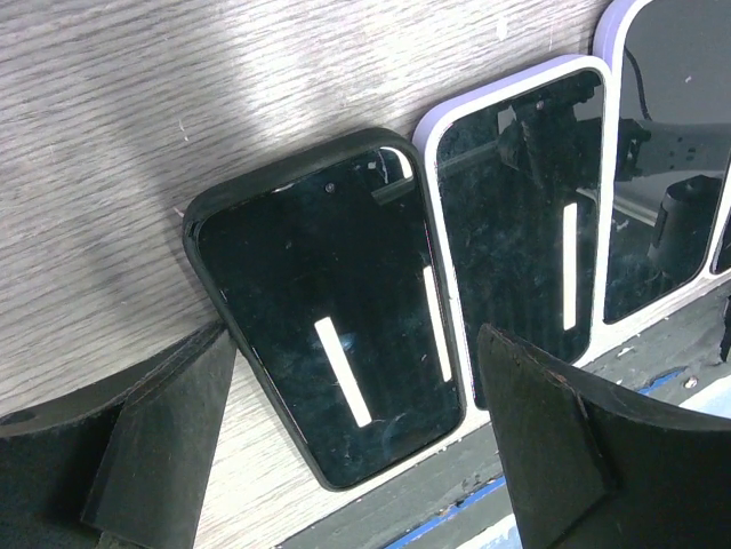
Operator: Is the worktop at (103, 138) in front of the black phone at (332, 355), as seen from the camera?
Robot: Yes.
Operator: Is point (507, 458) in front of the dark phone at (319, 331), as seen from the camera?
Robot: Yes.
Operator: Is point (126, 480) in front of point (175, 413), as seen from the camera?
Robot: Yes.
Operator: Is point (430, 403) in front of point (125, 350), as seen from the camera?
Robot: No.
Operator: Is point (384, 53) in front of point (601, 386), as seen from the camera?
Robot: No.
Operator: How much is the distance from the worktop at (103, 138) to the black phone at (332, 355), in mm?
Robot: Approximately 96 mm.
